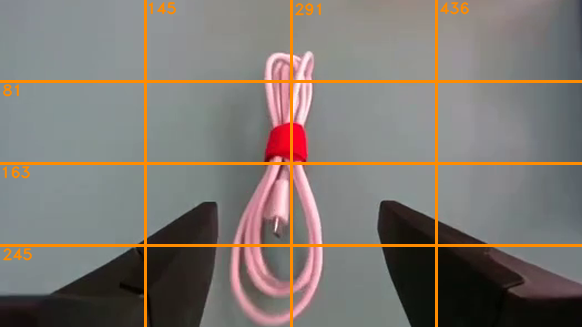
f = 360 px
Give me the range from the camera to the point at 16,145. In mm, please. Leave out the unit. 176
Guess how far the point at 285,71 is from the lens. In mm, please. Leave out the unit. 183
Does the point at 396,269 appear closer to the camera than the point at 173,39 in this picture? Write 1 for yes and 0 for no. 1
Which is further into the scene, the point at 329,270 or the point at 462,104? point at 462,104
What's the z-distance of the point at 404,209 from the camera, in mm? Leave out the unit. 100
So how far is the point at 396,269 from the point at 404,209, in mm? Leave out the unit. 16
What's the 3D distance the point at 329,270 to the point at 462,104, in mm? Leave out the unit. 117
